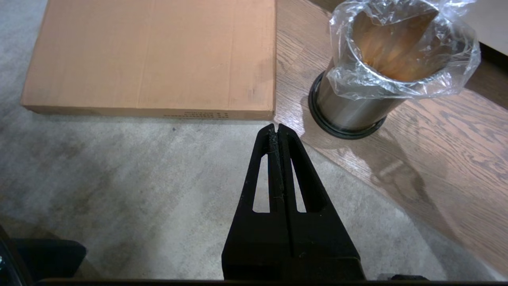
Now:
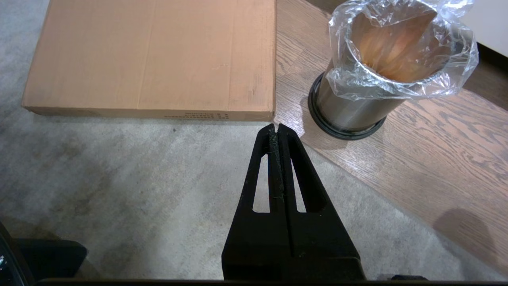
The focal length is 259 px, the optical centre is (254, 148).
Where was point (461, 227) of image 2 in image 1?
[461, 227]
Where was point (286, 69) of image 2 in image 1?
[286, 68]
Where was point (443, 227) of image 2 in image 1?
[444, 226]
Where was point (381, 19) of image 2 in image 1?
[382, 18]
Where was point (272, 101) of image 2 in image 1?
[273, 101]
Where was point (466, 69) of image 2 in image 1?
[467, 68]
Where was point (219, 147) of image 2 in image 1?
[219, 146]
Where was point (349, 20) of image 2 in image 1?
[350, 19]
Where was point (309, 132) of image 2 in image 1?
[309, 131]
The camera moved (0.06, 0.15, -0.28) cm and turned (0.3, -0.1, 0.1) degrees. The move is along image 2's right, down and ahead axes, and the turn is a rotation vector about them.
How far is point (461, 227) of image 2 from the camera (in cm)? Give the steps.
Same point in image 1: (461, 227)
Lens distortion: small
With the camera's turn undone = (461, 227) rotated by (-0.3, 0.1, -0.1) degrees = (462, 228)
Parallax in x = 462 − 461 = 1 px, too small to triangulate
Depth by eye ≈ 67.6 cm
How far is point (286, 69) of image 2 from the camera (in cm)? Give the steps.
Same point in image 1: (286, 68)
Lens distortion: small
With the camera's turn undone = (286, 68) rotated by (-0.3, 0.1, -0.1) degrees = (286, 69)
Parallax in x = 286 − 286 = 0 px, too small to triangulate
Depth by eye ≈ 82.1 cm
